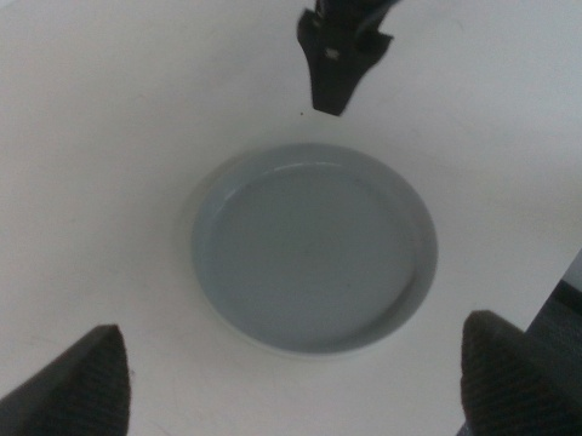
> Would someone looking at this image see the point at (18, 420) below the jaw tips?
Yes.
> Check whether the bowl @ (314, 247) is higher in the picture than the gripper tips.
Yes.
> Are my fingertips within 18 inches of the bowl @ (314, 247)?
Yes.
